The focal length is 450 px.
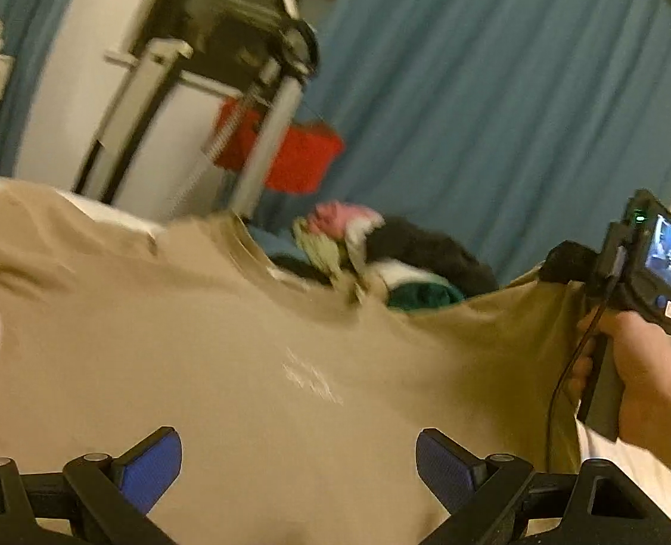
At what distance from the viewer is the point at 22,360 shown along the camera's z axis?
0.247m

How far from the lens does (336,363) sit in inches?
17.28

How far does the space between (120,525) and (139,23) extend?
5.857ft

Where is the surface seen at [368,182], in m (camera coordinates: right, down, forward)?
(0.120, -0.323, 1.571)

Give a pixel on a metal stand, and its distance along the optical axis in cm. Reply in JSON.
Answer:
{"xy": [274, 139], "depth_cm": 101.3}

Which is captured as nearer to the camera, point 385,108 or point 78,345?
point 78,345

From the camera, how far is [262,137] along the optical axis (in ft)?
3.296

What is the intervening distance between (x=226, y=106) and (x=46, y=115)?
0.821 meters

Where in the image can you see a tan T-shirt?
(189,366)

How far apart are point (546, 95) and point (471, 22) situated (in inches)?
15.28

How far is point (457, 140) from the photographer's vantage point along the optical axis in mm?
1537

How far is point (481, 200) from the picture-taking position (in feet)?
5.255

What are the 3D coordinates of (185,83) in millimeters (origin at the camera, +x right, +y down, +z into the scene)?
(-526, -703, 1450)

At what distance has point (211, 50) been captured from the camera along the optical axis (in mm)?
1526

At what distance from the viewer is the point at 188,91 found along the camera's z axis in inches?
57.73

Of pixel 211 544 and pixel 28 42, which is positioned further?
pixel 28 42

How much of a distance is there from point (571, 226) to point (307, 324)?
1.557 meters

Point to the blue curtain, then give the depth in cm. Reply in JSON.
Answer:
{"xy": [505, 110], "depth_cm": 149.8}

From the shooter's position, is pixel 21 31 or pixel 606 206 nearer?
pixel 21 31

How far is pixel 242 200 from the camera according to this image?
3.451ft
